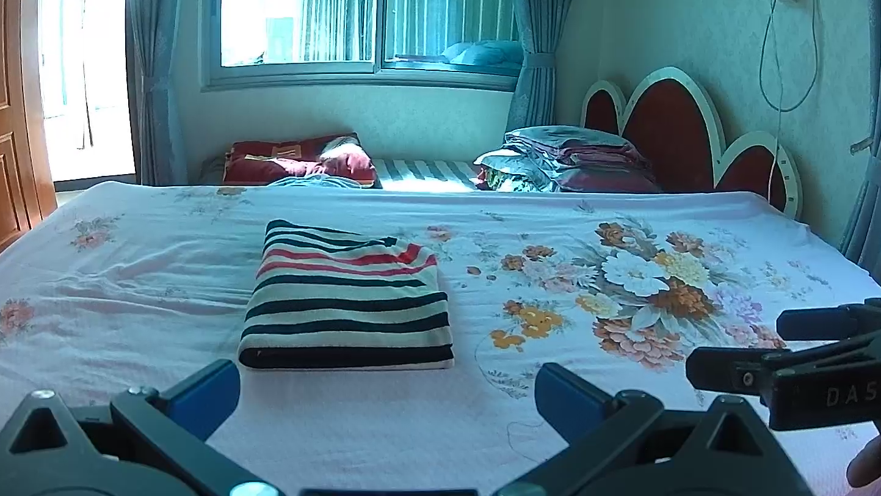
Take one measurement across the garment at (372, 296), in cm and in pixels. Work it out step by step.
Physical size ≈ 22.3 cm
Endpoints: (252, 294), (447, 298)
Size in pixels = √((447 - 252)² + (298 - 294)²) = 195 px
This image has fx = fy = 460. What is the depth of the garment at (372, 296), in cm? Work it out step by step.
Depth = focal length · physical size / size in pixels = 460 · 22.3 / 195 = 52.6 cm
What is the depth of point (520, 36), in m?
2.130
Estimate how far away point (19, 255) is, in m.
0.570
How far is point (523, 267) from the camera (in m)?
0.697
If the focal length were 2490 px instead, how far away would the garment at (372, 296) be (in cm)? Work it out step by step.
Depth = focal length · physical size / size in pixels = 2490 · 22.3 / 195 = 284.8 cm
